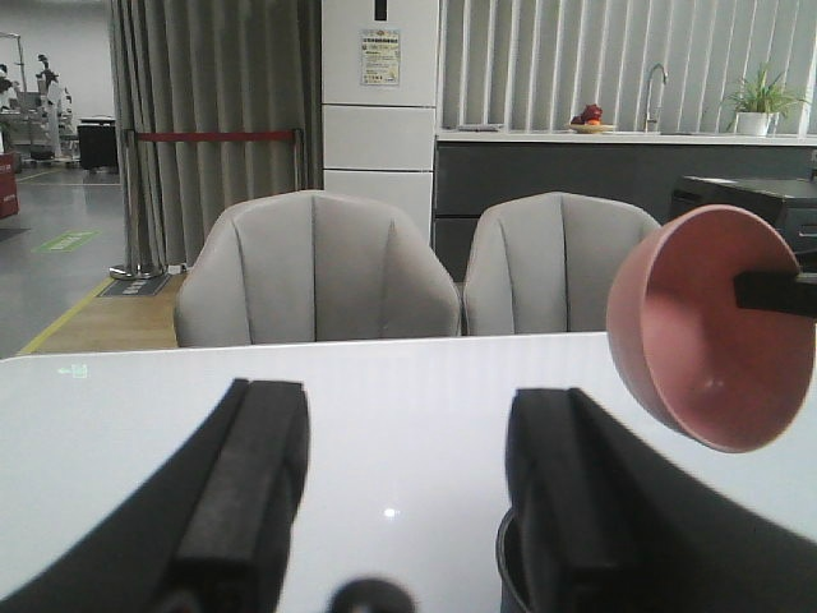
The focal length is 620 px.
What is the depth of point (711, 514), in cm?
7.5
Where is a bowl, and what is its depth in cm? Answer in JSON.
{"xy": [719, 370], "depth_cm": 38.2}
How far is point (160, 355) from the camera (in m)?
0.828
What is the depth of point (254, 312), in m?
1.114
